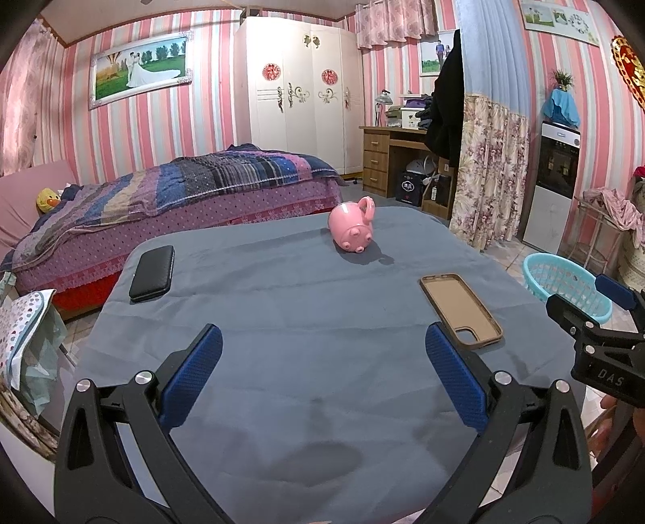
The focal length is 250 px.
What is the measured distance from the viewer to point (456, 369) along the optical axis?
0.248ft

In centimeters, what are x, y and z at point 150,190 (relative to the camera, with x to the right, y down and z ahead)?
(-87.8, -33.8, 102.0)

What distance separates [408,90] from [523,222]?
1831mm

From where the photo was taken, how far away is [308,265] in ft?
1.357

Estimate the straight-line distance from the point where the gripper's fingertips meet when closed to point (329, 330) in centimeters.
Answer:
16.8

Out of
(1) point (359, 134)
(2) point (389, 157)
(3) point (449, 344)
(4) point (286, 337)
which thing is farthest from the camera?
(1) point (359, 134)

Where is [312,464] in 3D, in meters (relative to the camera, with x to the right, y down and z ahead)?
(-0.008, 0.169, 0.150)

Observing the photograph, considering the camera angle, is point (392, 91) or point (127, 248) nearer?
point (127, 248)

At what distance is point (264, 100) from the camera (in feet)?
7.339

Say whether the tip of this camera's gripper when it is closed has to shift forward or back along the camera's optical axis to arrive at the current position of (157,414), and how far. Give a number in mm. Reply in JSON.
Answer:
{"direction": "back", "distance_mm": 81}

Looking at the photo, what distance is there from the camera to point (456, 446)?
147mm

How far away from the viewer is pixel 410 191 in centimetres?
227.2

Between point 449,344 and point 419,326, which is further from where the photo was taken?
point 419,326

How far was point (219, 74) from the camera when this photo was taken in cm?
226.5

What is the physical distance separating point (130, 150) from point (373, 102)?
309.5cm

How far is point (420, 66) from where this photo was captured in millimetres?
2020

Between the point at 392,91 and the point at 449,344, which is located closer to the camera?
the point at 449,344

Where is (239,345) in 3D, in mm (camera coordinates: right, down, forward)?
(-97, 104, 269)

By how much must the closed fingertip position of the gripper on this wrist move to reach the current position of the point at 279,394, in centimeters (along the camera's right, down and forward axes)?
(-4.2, 10.0, 8.3)

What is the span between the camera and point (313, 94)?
2.484 meters

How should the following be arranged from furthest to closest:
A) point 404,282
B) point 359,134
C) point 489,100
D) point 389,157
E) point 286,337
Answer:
point 359,134
point 389,157
point 489,100
point 404,282
point 286,337

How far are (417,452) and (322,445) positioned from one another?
0.269ft

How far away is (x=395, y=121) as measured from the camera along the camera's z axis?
95.73 inches

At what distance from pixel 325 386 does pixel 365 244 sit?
281 mm

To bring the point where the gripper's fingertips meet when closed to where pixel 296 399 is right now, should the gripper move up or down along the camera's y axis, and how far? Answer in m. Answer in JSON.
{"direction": "down", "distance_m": 0.101}

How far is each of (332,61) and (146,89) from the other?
7.520 ft

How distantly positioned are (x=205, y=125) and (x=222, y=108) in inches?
12.00
